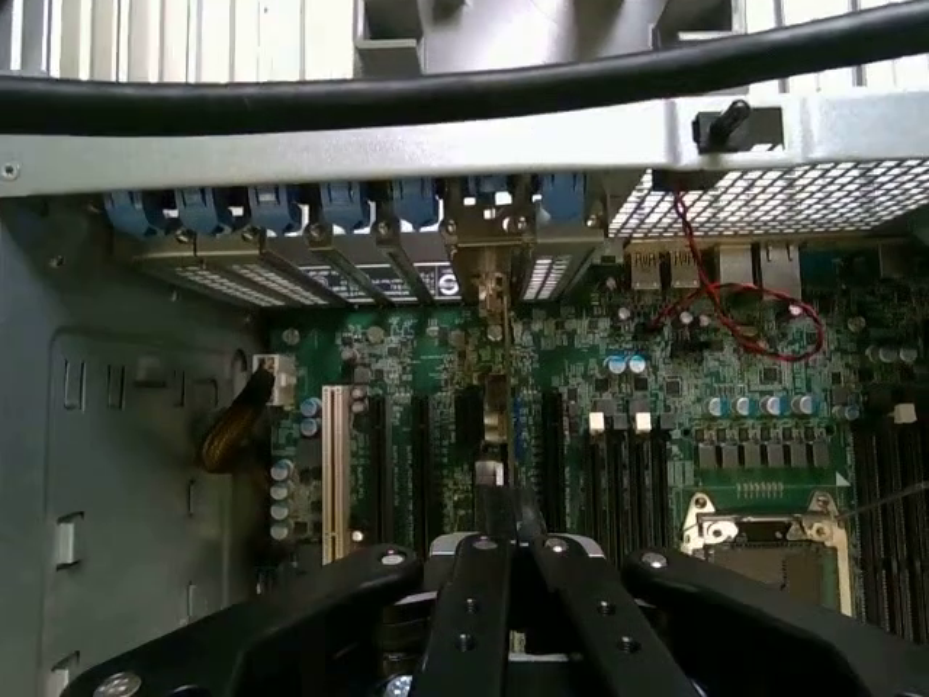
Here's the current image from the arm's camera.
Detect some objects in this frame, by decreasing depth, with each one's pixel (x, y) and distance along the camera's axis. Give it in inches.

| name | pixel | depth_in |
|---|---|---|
| black memory slot | [421, 465] | 10.6 |
| black memory slot | [382, 497] | 10.5 |
| black memory slot | [552, 487] | 10.5 |
| black memory slot | [592, 452] | 10.5 |
| black memory slot | [620, 449] | 10.4 |
| black memory slot | [616, 446] | 10.4 |
| beige expansion slot | [336, 417] | 10.4 |
| black memory slot | [639, 459] | 10.4 |
| black memory slot | [659, 478] | 10.4 |
| black memory slot | [889, 474] | 10.2 |
| black memory slot | [876, 585] | 10.2 |
| green motherboard | [617, 424] | 9.9 |
| brown cable bundle | [217, 453] | 8.2 |
| blue plastic clip | [276, 209] | 6.2 |
| blue plastic clip | [203, 211] | 6.2 |
| blue plastic clip | [137, 214] | 6.2 |
| blue plastic clip | [343, 205] | 6.1 |
| blue plastic clip | [563, 195] | 6.0 |

